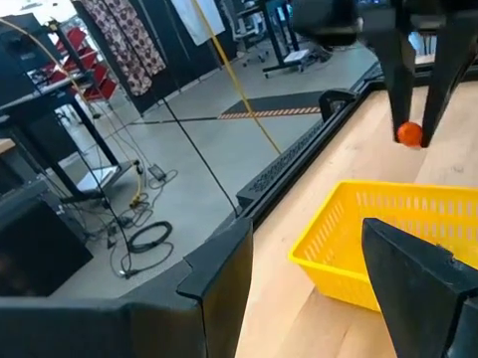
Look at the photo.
Hey, is the yellow basket seen at (461, 218) within 9 centimetres of your fingertips right now? Reply YES or NO.
Answer: NO
